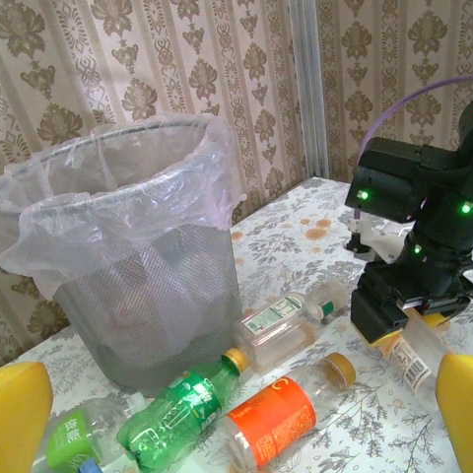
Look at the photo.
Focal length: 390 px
(1) Measured from the gripper fingertips, where does the pale green label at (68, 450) sit? Use centimetres and the camera axes x right, y down, z forward, and give x, y, z.
Solution: (-16.7, 18.1, 28.9)
